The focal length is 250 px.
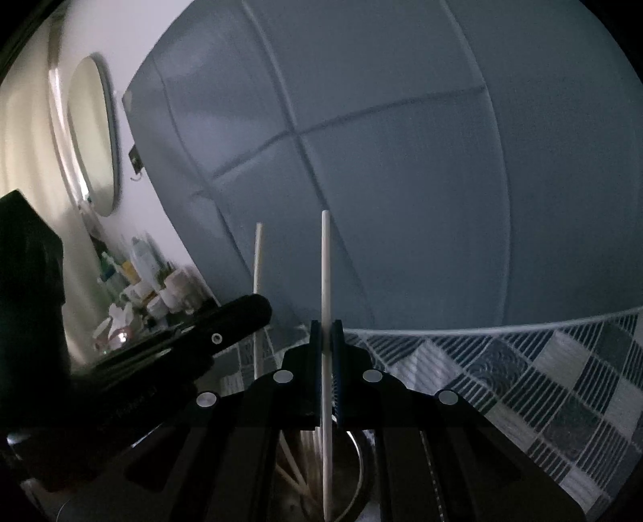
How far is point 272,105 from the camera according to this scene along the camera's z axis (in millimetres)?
238

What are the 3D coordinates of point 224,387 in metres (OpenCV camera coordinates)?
(-0.176, 0.222, 0.391)

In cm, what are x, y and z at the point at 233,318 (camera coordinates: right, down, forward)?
(-4.2, 2.5, 11.3)

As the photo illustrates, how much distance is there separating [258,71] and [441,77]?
7.97 inches

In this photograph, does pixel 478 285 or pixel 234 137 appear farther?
pixel 234 137

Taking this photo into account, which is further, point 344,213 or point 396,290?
point 396,290

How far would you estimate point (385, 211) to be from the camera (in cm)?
26.3

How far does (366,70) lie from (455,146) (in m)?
0.11

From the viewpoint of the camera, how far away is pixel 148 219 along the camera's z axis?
514 mm

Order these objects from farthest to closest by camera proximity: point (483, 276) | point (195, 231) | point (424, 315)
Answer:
point (195, 231)
point (424, 315)
point (483, 276)

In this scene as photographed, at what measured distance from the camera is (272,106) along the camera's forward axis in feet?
0.79

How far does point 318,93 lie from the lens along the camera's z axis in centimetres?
21.2

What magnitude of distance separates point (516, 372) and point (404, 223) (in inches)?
9.73

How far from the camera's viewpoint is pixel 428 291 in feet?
0.99

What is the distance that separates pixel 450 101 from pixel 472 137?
0.129 feet

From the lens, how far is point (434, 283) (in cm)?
28.9

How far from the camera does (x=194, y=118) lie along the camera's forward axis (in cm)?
28.8
